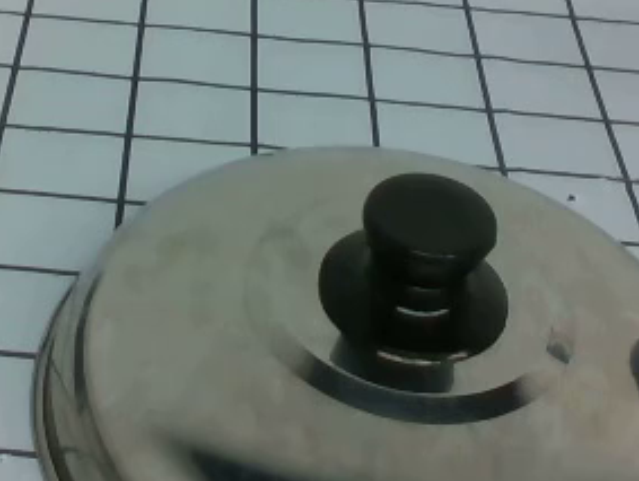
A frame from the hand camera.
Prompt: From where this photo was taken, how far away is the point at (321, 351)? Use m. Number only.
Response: 0.384

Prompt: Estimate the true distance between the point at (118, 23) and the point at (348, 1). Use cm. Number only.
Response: 11.4

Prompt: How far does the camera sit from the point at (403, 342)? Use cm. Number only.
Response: 38.5

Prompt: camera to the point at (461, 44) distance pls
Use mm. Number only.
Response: 635

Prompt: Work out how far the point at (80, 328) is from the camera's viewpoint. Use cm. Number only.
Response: 40.9

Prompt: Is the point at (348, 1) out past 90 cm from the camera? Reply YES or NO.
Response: NO

